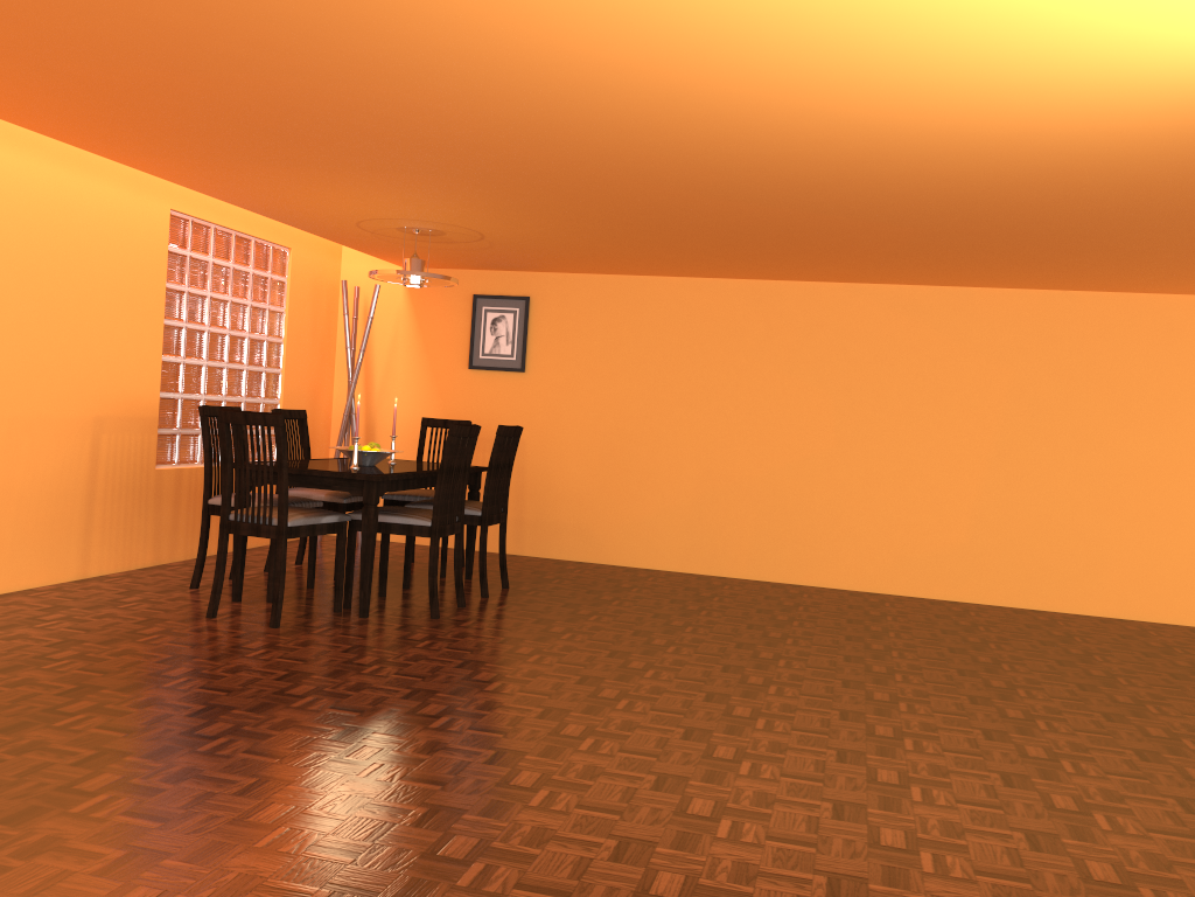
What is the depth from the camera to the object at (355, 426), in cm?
445.1
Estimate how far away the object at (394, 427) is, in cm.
499.6
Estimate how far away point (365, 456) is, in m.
4.692
